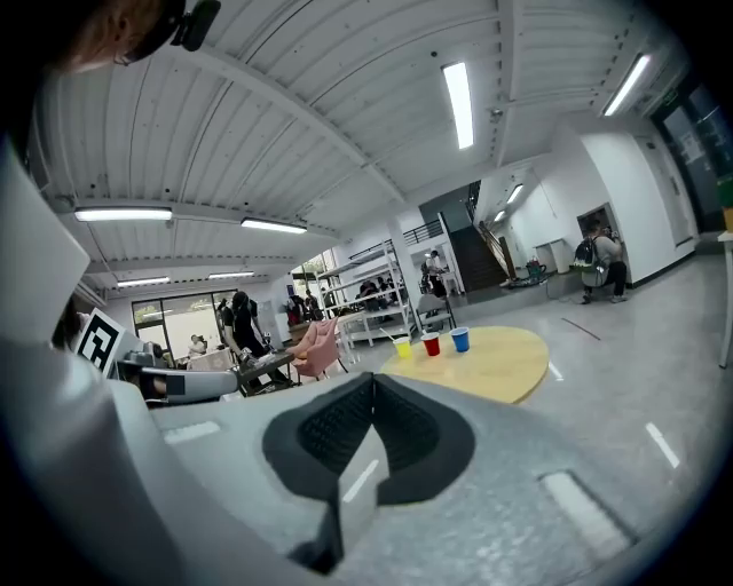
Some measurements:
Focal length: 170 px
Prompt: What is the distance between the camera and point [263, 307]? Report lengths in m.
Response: I'd say 5.61 metres.

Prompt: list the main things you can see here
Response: gripper, table, cups, pink chair, shelves, stairs, people, ceiling lights

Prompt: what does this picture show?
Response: a wide fisheye view of a bright indoor space with a gripper up close, a round wooden table holding three colourful cups, and people and shelves in the background.

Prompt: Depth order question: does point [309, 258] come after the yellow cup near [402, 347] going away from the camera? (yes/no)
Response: Yes

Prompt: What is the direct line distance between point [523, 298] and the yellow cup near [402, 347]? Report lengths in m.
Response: They're about 3.57 metres apart.

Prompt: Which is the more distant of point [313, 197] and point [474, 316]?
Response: It would be point [474, 316].

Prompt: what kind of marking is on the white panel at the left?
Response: it has a black and white square marker pattern, like a blocky tag.

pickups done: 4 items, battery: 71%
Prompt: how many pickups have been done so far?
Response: 4 items have been picked up so far.

